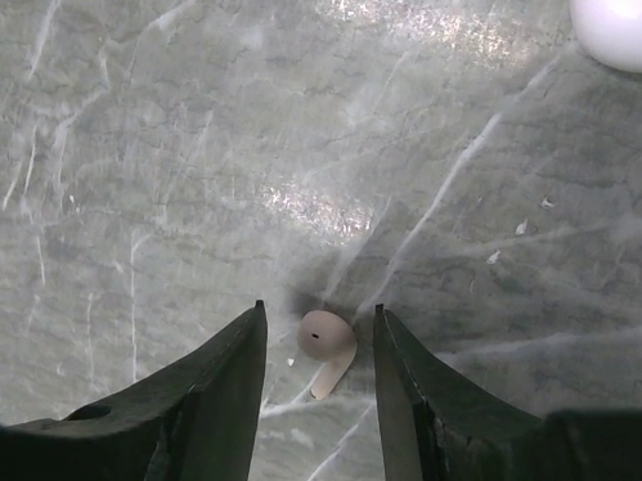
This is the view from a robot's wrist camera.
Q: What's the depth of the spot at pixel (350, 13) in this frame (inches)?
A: 5.2in
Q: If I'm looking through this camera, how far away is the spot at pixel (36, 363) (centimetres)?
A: 22.5cm
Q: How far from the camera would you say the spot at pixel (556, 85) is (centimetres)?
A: 11.8cm
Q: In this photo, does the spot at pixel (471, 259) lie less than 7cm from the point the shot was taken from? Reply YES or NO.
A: NO
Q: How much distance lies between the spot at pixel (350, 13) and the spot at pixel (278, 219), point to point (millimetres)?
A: 61mm
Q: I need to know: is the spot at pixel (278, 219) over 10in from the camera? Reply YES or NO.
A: NO
